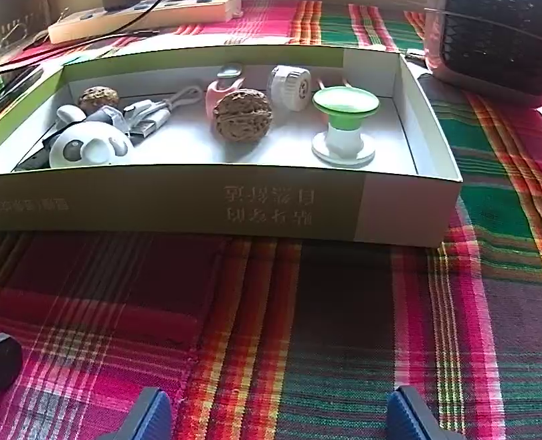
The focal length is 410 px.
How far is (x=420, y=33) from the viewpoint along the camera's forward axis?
428mm

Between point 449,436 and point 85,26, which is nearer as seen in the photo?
point 449,436

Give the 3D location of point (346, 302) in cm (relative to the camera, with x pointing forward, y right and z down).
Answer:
(14.6, 2.8, 3.0)

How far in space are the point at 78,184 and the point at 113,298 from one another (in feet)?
0.161

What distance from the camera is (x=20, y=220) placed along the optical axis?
0.569 feet

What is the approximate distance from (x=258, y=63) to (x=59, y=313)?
0.640 feet

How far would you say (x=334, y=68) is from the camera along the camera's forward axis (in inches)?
10.03

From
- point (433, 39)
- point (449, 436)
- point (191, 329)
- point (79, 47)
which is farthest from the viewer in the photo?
point (79, 47)

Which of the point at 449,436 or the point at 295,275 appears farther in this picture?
the point at 295,275

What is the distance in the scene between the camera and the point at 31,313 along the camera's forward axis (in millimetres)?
145

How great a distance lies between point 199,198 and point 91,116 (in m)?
0.111

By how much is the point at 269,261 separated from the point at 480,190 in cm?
12.0

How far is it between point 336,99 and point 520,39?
17.4 centimetres

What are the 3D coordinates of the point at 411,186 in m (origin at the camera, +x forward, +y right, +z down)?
(0.142, 0.050, -0.013)

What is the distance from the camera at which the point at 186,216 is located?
0.533 ft

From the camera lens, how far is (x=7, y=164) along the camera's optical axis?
0.217 metres

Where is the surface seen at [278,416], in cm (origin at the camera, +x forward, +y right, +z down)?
(11.4, 0.2, 5.9)

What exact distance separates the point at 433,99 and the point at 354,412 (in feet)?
0.787

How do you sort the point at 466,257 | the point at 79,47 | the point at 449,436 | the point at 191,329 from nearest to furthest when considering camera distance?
the point at 449,436 → the point at 191,329 → the point at 466,257 → the point at 79,47

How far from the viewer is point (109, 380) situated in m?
0.124

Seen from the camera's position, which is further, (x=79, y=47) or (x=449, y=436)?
(x=79, y=47)

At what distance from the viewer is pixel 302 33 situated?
0.400 m

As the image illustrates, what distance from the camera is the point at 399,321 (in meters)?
0.139
